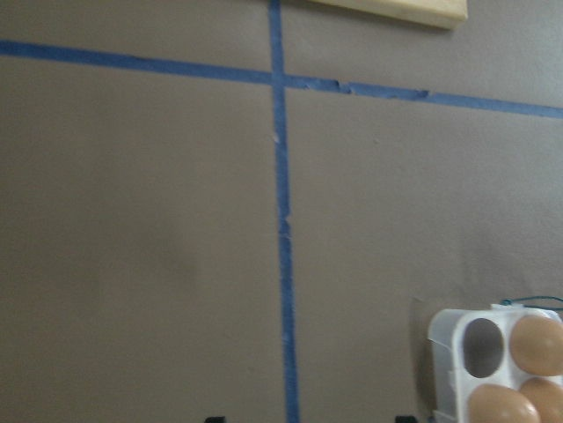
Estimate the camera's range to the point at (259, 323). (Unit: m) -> Around 0.286 m.
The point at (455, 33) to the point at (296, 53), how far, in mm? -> About 154 mm.
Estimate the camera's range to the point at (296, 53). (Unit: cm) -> Approximately 31.6 cm.
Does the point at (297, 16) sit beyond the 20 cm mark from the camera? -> yes
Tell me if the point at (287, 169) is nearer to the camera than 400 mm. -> yes
